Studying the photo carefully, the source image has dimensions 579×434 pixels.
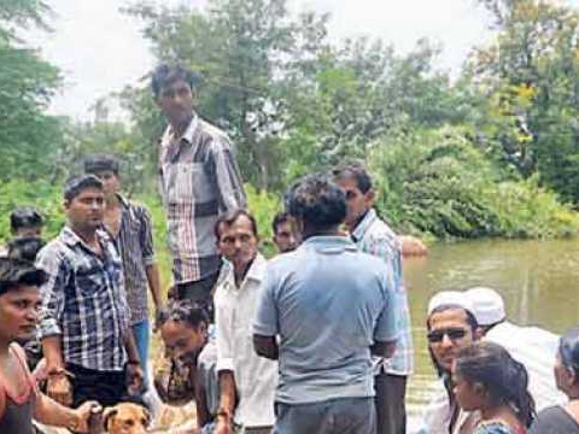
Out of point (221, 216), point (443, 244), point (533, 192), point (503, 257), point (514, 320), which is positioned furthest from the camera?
point (533, 192)

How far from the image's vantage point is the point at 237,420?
4.16 metres

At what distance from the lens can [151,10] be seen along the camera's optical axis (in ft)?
94.0

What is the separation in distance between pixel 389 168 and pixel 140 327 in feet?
74.7

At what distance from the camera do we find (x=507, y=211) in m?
29.7

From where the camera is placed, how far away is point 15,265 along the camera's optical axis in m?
2.92

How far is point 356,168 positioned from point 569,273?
14515mm

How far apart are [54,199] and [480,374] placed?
66.5ft

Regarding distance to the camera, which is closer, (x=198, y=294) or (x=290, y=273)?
(x=290, y=273)

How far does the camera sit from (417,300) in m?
13.5

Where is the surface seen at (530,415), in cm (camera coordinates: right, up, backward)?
(78, -64, -337)

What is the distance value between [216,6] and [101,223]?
946 inches

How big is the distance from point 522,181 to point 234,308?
3132cm

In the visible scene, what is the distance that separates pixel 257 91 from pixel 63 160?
5964 mm

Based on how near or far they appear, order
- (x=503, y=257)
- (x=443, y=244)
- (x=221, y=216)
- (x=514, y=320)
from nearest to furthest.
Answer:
1. (x=221, y=216)
2. (x=514, y=320)
3. (x=503, y=257)
4. (x=443, y=244)

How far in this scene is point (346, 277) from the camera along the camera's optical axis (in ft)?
11.4

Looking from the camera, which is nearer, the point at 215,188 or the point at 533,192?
the point at 215,188

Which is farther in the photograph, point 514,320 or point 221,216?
point 514,320

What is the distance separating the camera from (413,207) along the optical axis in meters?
27.5

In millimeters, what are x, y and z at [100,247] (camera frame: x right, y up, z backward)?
(-801, -131, -4463)

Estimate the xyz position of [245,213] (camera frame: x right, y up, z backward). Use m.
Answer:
(-0.18, 0.01, -4.33)

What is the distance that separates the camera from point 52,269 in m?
4.25

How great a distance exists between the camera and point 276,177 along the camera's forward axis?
2909cm
